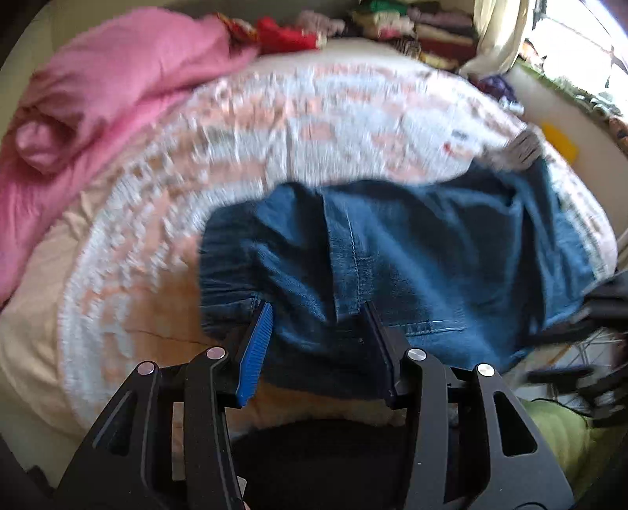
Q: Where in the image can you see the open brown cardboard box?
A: Not in this picture.
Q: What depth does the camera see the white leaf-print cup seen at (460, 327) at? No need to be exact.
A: Not in the image.
Q: Give the pixel coordinates of the bedspread.
A: (274, 130)
